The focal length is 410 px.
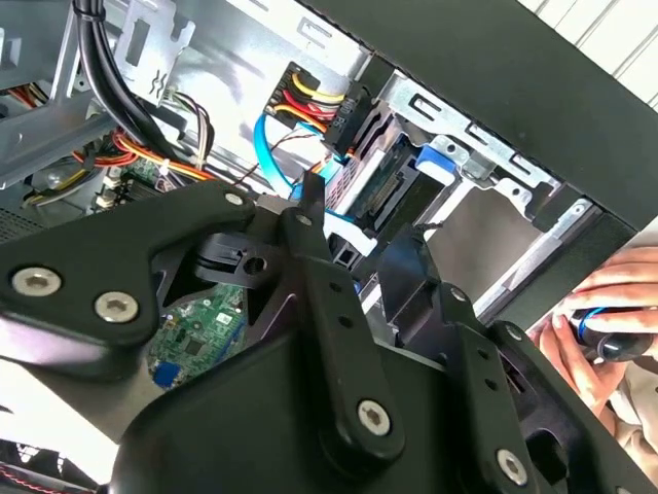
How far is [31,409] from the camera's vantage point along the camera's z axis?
6.3cm

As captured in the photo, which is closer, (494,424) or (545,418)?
(494,424)

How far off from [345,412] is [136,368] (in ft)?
0.116

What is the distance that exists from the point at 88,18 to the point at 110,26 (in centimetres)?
13.4

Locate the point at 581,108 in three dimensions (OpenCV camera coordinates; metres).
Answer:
(0.090, -0.048, 0.143)

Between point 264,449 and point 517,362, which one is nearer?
point 264,449

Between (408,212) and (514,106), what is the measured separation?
6.3 cm

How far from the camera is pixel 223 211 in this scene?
99 millimetres

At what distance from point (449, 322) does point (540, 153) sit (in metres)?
0.086

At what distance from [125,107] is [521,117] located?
0.617 ft

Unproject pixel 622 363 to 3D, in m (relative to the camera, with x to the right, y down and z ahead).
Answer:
(0.300, 0.121, 0.409)

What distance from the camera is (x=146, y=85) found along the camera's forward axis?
0.831 ft

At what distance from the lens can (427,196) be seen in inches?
7.26

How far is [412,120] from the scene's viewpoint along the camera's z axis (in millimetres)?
151

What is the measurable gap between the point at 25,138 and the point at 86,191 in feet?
0.529

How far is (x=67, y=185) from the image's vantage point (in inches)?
12.71

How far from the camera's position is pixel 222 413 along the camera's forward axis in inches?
2.37

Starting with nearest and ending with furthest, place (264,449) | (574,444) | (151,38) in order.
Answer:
(264,449), (574,444), (151,38)

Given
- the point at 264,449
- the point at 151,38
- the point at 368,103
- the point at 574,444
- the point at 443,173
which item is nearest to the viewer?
the point at 264,449

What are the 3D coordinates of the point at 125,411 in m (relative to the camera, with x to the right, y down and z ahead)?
(-0.031, 0.026, 0.063)

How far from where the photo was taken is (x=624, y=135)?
14.7 cm

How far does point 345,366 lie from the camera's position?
0.070 m

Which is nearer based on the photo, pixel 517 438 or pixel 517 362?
pixel 517 438
